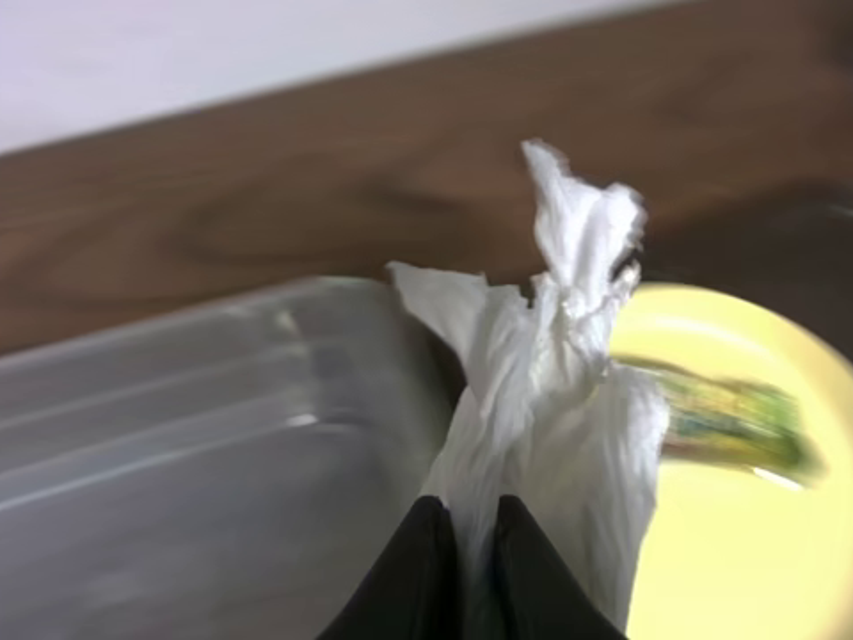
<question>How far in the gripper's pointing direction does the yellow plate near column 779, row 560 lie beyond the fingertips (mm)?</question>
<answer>roughly 105 mm</answer>
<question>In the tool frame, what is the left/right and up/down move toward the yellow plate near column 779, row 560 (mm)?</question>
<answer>right 138 mm, then down 128 mm</answer>
